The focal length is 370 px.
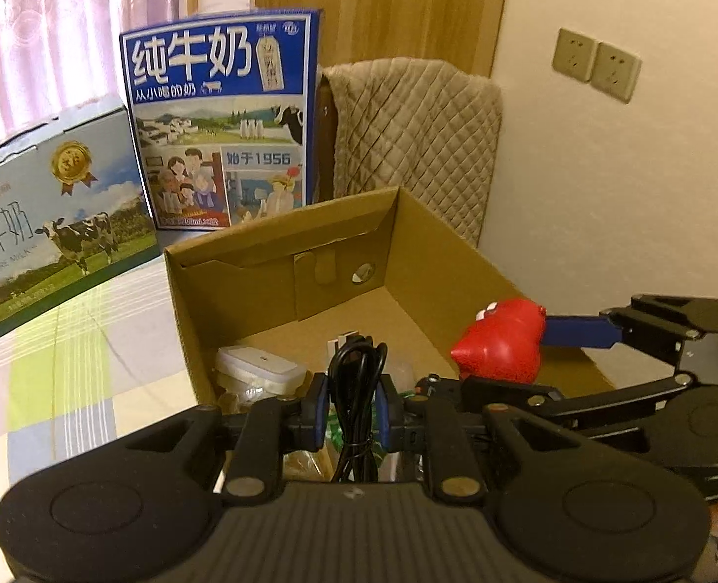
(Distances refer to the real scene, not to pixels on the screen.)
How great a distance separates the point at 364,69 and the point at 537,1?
410 mm

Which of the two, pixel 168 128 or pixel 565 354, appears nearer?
pixel 565 354

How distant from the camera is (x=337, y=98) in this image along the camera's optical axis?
1.509 ft

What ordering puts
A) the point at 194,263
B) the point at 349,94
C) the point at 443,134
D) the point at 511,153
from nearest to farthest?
the point at 194,263, the point at 349,94, the point at 443,134, the point at 511,153

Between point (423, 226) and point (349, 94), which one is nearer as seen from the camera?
point (423, 226)

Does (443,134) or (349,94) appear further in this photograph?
(443,134)

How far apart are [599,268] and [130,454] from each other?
76.9 centimetres

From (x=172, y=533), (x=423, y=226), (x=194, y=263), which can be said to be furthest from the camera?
(x=423, y=226)

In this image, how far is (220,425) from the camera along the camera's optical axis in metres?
0.09

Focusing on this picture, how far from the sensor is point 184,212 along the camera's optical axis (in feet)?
1.46

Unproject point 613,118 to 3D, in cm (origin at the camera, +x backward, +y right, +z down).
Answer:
(-47.7, 44.8, -30.3)

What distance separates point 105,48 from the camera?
2.514 feet

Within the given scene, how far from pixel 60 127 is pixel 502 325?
0.43 m

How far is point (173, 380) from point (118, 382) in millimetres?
61

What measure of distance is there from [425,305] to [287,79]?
0.892 ft

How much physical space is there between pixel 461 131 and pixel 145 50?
554 millimetres

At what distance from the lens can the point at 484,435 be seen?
0.09 metres

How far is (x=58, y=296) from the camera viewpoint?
1.120 feet

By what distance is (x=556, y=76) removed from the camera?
537 mm

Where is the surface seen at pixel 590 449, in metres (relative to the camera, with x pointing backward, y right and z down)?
(-0.064, 0.051, 0.035)

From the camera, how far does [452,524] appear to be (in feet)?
0.17

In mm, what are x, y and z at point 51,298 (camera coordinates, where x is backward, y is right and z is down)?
(-336, -378, 8)

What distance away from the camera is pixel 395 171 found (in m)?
0.59
